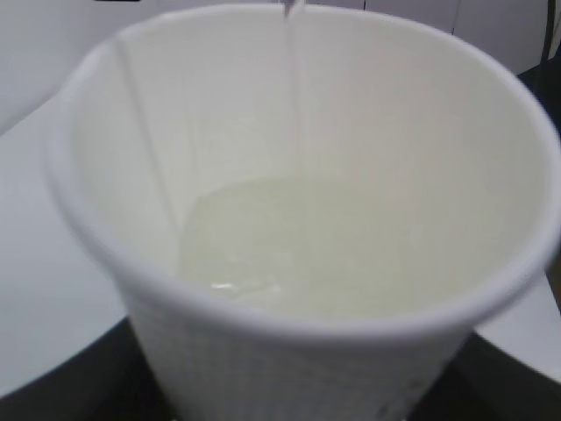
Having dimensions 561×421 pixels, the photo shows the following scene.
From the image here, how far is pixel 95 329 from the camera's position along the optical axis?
32.1cm

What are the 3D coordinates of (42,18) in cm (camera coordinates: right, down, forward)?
(-31.8, -23.7, 58.2)

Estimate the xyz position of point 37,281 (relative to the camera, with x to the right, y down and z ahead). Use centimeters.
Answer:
(-19.8, 6.9, 35.4)

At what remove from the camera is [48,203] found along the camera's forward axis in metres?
0.432

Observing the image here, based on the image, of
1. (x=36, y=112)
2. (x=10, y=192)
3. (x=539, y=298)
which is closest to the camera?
(x=539, y=298)

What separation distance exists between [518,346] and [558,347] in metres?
0.025

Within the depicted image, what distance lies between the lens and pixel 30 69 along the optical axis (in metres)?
0.579

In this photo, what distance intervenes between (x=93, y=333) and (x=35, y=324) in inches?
1.77

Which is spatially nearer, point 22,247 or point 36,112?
point 22,247

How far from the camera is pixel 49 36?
1.971ft

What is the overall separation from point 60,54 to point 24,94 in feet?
0.278

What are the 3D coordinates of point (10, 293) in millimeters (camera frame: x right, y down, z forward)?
(-212, 76, 343)

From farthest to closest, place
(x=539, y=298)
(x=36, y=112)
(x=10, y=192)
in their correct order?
(x=36, y=112)
(x=10, y=192)
(x=539, y=298)

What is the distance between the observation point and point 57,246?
15.19 inches

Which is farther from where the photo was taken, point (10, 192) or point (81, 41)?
point (81, 41)

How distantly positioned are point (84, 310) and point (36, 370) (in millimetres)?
52

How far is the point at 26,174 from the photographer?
47.0 centimetres

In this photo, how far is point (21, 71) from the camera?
56.5 centimetres

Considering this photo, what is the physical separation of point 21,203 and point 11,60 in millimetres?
229

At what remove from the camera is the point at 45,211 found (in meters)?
0.423

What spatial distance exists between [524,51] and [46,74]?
3.037 ft

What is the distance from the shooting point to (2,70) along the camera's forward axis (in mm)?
535
